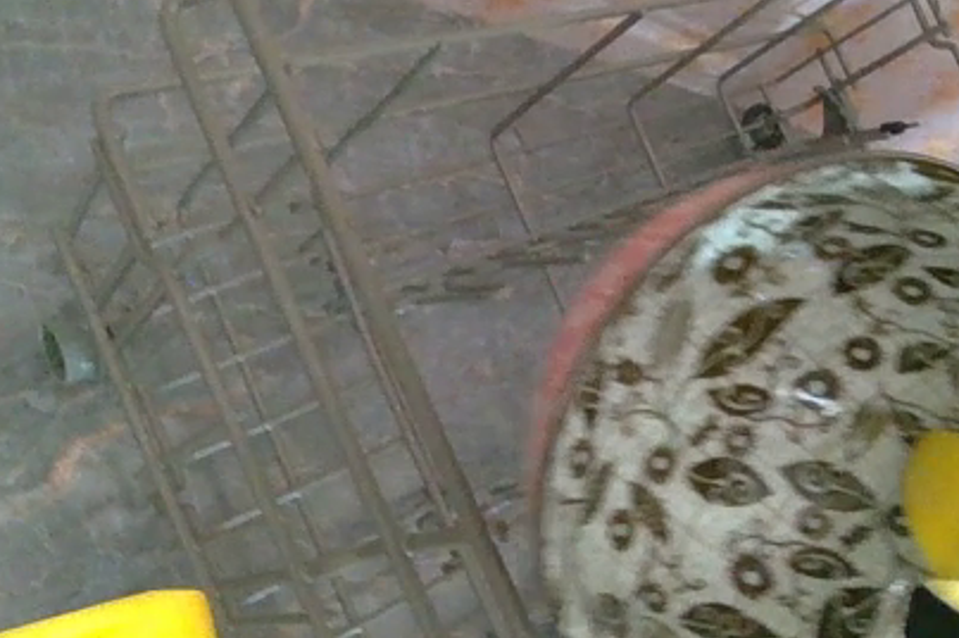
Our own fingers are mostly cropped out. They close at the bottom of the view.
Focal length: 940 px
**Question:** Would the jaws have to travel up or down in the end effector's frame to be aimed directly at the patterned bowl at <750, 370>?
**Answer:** It's down.

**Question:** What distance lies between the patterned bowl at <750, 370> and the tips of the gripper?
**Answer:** 126 mm, roughly.

